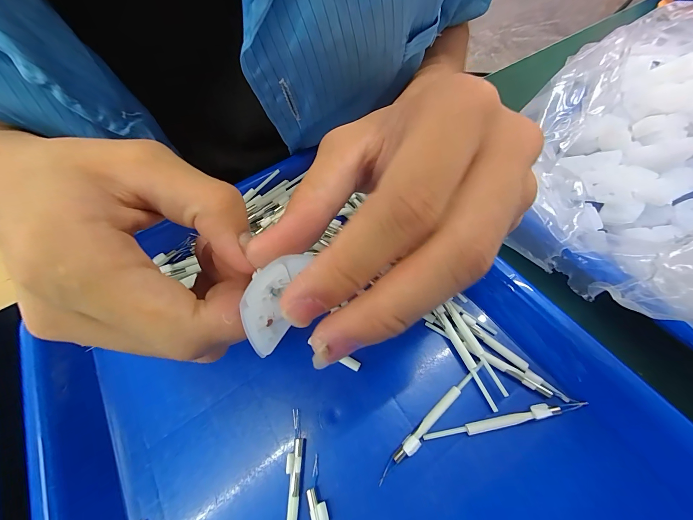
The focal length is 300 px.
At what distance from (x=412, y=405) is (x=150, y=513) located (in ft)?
0.452

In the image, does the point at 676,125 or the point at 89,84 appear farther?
the point at 676,125

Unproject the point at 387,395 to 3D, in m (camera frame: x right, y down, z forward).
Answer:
(0.022, 0.073, 0.159)

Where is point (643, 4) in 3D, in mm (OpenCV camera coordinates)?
(368, -316, 366)

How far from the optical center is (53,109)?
0.152 metres

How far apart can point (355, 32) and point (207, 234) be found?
12.0 centimetres

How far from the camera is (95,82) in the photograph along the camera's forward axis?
0.502 feet

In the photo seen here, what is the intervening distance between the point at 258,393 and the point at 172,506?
0.062m

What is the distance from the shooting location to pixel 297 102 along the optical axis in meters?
0.165

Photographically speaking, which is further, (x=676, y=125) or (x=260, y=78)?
(x=676, y=125)

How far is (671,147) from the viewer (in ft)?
0.657

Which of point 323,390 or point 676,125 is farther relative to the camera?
point 676,125

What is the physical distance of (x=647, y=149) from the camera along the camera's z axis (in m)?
0.200

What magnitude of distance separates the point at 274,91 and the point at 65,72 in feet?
0.322

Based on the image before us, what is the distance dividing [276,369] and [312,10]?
7.08 inches

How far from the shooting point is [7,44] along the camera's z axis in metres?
0.125

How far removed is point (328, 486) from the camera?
0.469 feet

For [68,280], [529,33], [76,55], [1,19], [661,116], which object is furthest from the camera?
[529,33]

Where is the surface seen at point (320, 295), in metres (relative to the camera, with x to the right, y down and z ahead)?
(-0.008, 0.010, 0.085)

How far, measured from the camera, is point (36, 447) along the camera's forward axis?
0.453ft

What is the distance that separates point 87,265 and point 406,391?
0.147 metres

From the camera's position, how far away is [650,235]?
18.0cm

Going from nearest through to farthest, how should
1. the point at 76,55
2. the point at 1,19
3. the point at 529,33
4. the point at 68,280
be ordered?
the point at 68,280
the point at 1,19
the point at 76,55
the point at 529,33
